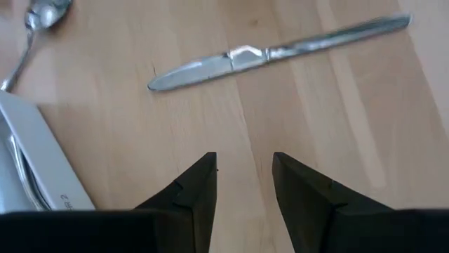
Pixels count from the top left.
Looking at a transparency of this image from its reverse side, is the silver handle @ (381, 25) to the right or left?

left

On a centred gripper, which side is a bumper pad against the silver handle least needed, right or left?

left

